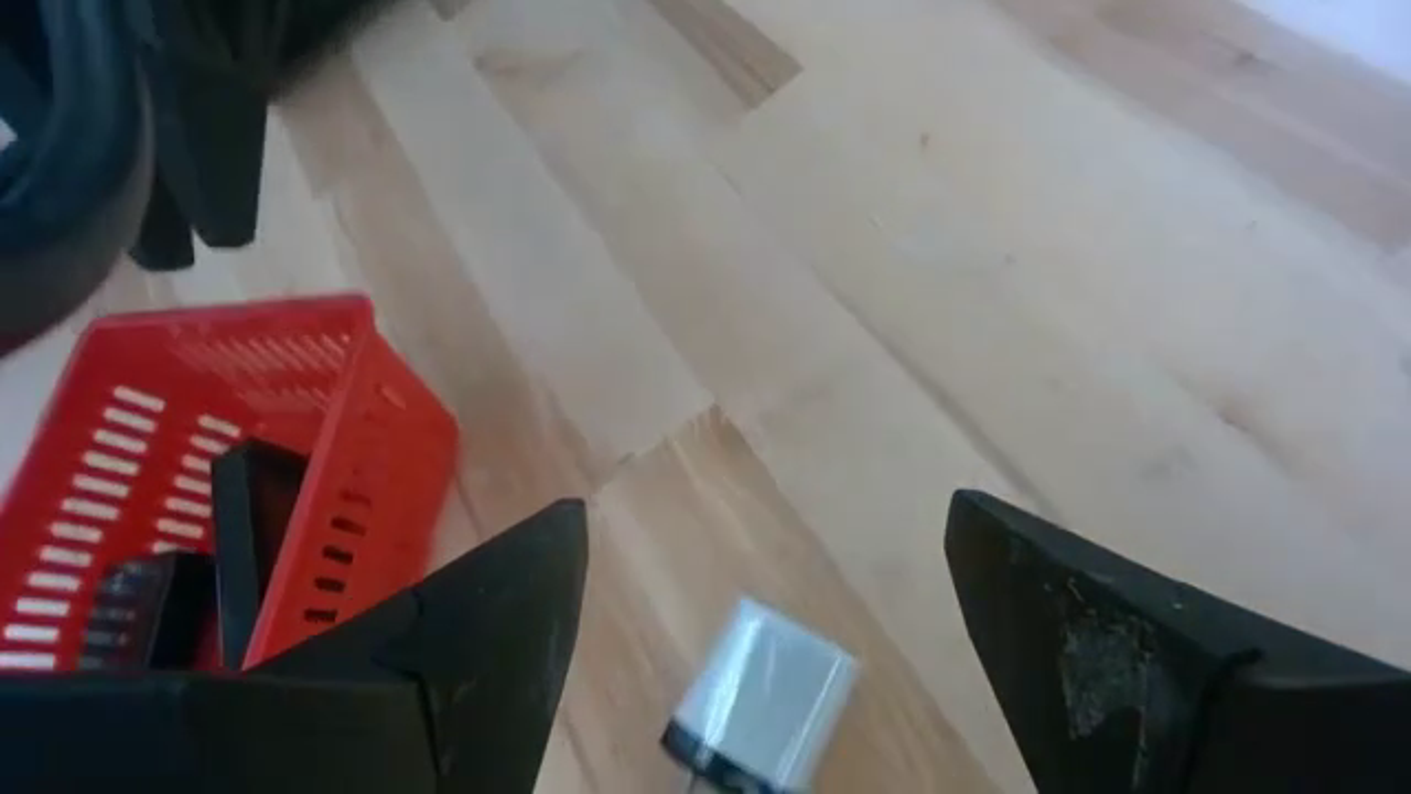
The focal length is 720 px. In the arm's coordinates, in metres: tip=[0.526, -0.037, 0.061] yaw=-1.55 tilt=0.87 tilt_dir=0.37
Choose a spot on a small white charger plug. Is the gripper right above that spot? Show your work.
Small white charger plug: at (761, 689)
Where the gripper would land: (862, 602)
Error right in the image ≈ -0.015 m
Error up in the image ≈ -0.020 m
Image right, in the arm's axes = (cos(yaw), sin(yaw)) = (cos(-1.55), sin(-1.55)) = (0.021, -1.000)
Image up, in the arm's axes = (-sin(yaw), cos(yaw)) = (1.000, 0.021)
Move = error right × image right + error up × image up = -0.015 × (0.021, -1.000) + (-0.020) × (1.000, 0.021) = (-0.020, 0.015) m
Goal = tip + move = (0.526, -0.037) + (-0.020, 0.015) = (0.506, -0.022) m
Distance to move = √((-0.020)² + 0.015²) = 0.025 m
Lined up (within 0.02 m)? 0.025 ≥ 0.02, so no
